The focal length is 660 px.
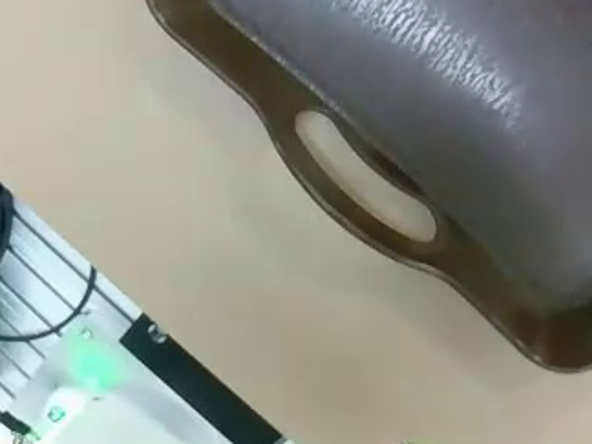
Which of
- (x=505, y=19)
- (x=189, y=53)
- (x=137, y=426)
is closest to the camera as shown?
(x=505, y=19)

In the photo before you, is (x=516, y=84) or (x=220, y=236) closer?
(x=516, y=84)

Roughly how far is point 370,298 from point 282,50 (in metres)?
0.130

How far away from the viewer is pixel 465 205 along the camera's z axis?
1.026 ft

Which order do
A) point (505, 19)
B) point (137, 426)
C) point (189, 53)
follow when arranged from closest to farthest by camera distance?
point (505, 19), point (189, 53), point (137, 426)

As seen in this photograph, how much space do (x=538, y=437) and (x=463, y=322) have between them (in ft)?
0.268

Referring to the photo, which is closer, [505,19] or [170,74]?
[505,19]

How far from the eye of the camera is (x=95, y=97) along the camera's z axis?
33.1cm

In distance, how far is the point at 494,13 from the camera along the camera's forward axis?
289mm

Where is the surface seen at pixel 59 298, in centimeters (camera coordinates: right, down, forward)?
(-19.8, 6.4, 52.9)

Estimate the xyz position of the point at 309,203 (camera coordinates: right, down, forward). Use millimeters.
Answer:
(7, -9, 326)

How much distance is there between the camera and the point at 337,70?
1.012ft

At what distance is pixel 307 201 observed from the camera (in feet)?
1.071

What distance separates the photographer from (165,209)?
339 millimetres

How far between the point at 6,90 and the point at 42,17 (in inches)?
1.83

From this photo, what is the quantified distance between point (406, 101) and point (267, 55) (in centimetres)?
6.9

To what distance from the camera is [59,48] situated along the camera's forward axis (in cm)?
32.8

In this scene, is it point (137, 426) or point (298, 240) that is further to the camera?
point (137, 426)

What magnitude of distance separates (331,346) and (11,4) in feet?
0.830

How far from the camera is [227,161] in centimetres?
32.8

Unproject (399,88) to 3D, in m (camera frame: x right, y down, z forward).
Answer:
(0.049, -0.062, 0.305)

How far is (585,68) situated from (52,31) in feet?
0.882

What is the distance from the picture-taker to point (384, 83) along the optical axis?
1.005 ft
